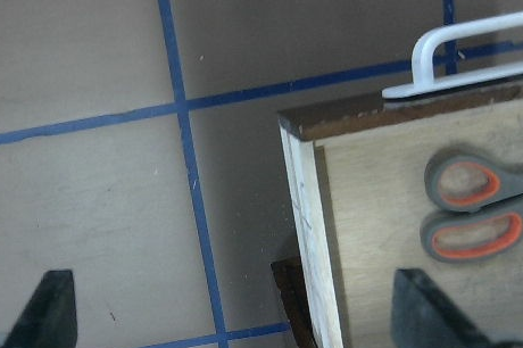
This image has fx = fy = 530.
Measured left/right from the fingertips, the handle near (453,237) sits 165 mm right.
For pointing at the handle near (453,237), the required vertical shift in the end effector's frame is down.
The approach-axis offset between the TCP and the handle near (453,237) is 207 mm.
